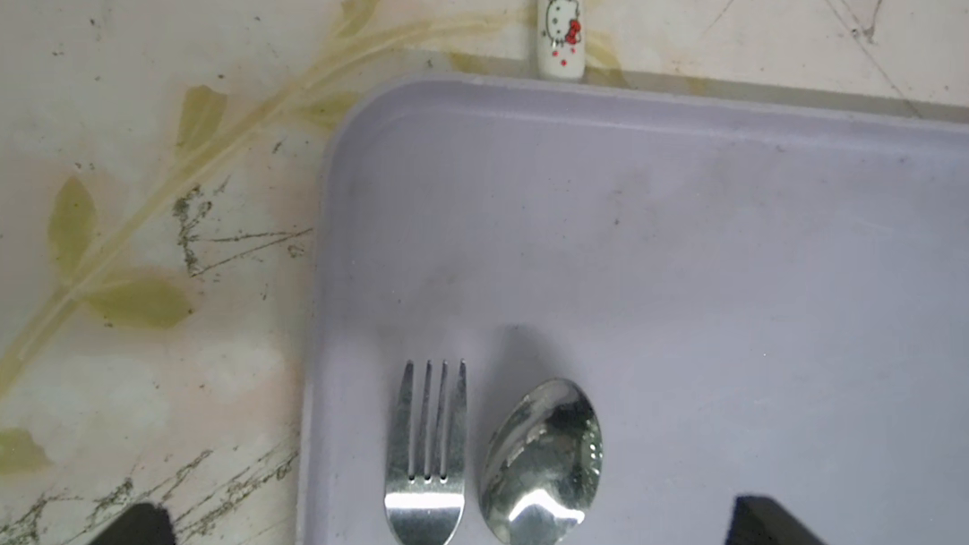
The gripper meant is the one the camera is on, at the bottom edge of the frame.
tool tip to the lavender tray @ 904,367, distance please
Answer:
7.8 inches
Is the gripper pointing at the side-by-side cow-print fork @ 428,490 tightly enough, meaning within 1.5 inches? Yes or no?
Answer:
No
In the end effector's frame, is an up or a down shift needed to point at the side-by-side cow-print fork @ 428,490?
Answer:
Down
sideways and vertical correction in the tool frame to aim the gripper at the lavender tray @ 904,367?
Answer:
Right 6.3 inches; down 2.3 inches
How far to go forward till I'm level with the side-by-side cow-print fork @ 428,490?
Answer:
2.4 inches
